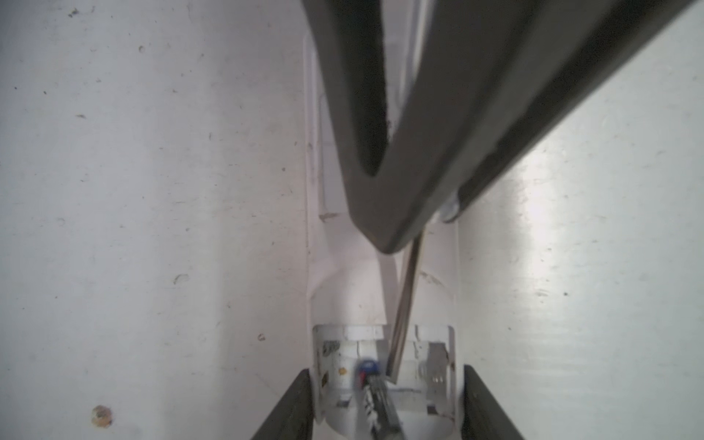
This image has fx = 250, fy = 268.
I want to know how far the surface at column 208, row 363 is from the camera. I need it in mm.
roughly 112 mm

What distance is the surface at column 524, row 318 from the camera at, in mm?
roughly 93 mm

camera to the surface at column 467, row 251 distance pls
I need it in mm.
roughly 97 mm

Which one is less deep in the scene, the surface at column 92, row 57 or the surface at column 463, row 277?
the surface at column 463, row 277

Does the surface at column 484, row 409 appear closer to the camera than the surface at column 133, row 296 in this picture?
yep

